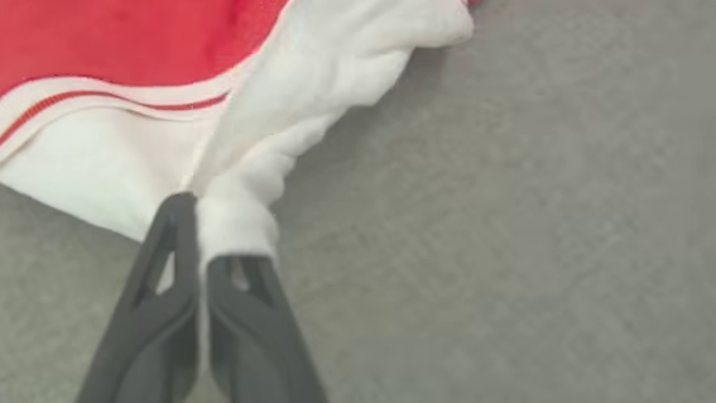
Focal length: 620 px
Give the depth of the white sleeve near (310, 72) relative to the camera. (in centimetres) 17.8 cm
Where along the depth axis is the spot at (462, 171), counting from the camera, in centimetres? 20.1 cm
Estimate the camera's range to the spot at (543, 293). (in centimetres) 18.6 cm
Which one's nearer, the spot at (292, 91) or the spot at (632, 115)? the spot at (292, 91)
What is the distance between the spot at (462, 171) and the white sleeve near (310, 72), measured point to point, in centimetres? 5.8 cm
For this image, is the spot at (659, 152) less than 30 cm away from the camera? yes
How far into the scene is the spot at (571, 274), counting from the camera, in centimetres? 19.0 cm
